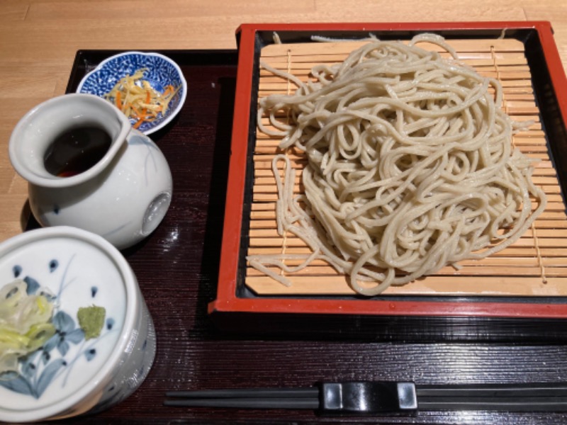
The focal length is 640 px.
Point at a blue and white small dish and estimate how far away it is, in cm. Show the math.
Location: (153, 76)
Edges: (92, 70), (186, 93)
Size in pixels = sqrt((186 - 92)^2 + (93 - 70)^2) = 97 px
Physical size: about 7.3 cm
Depth = focal length * physical size / size in pixels = 640 * 7.3 / 97 = 48.2 cm
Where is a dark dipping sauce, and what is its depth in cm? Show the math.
Location: (76, 151)
Edges: (45, 166), (108, 134)
Size in pixels = sqrt((108 - 45)^2 + (166 - 134)^2) = 71 px
Physical size: about 4.1 cm
Depth = focal length * physical size / size in pixels = 640 * 4.1 / 71 = 37.0 cm
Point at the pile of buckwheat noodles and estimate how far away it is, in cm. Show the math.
Location: (397, 166)
Edges: (276, 158), (529, 175)
Size in pixels = sqrt((529 - 276)^2 + (175 - 158)^2) = 254 px
Physical size: about 15.2 cm
Depth = focal length * physical size / size in pixels = 640 * 15.2 / 254 = 38.3 cm
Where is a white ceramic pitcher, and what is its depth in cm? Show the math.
Location: (101, 185)
Edges: (20, 120), (161, 219)
Size in pixels = sqrt((161 - 20)^2 + (219 - 120)^2) = 172 px
Physical size: about 9.8 cm
Depth = focal length * physical size / size in pixels = 640 * 9.8 / 172 = 36.5 cm
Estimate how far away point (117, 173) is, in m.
0.368
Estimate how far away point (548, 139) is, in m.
0.416
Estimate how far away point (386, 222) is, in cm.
37.4
